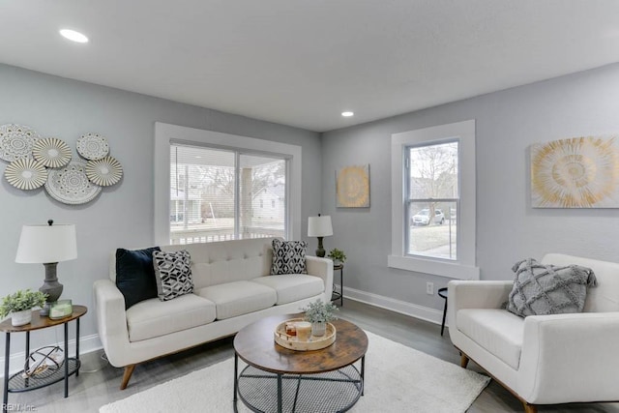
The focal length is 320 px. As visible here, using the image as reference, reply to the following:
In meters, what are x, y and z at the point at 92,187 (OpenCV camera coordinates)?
(-1.97, -0.18, 2.89)

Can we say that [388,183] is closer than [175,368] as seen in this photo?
No

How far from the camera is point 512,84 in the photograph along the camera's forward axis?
9.73 feet

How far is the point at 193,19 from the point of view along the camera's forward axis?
1.92m

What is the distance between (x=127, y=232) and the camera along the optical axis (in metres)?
3.11

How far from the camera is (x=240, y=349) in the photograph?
6.34ft

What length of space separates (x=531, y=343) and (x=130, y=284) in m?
2.85

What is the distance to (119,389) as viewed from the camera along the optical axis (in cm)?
228

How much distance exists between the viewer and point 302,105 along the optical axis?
3619 millimetres

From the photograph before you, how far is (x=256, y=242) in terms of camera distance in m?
3.80

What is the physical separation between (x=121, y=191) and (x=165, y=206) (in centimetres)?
44

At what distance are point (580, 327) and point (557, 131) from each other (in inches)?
71.0

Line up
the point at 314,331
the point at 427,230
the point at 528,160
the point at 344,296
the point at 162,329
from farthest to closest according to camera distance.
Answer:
the point at 344,296
the point at 427,230
the point at 528,160
the point at 162,329
the point at 314,331

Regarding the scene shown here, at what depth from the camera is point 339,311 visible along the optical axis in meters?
3.94

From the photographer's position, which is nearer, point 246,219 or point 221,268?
point 221,268

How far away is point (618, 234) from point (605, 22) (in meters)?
1.57

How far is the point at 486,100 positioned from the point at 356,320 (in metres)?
2.72

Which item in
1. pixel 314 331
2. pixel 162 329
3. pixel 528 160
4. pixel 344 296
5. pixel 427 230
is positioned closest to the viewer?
pixel 314 331

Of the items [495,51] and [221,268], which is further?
[221,268]

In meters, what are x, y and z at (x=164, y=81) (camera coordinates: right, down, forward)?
(-1.31, -1.13, 2.88)

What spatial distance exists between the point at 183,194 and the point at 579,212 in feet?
12.5

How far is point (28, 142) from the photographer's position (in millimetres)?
2580

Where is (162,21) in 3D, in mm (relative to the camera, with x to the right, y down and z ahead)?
(-893, -1125, 1940)
